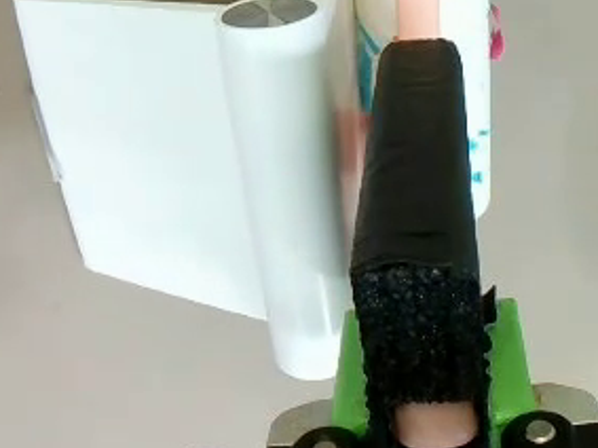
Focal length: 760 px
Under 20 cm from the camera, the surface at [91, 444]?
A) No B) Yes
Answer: A) No
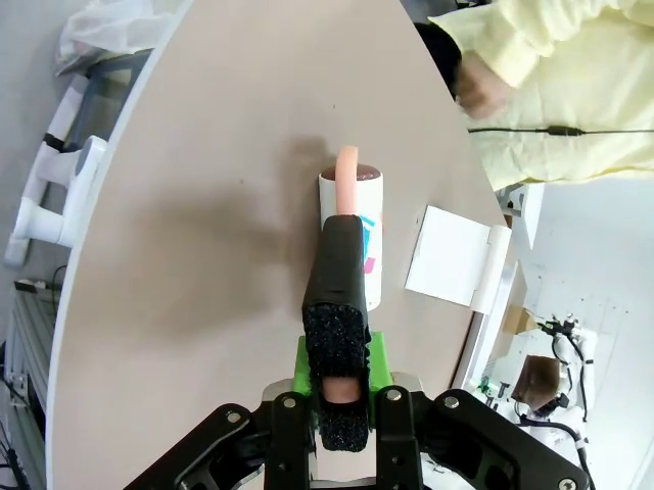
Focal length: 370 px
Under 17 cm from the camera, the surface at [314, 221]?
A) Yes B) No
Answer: B) No
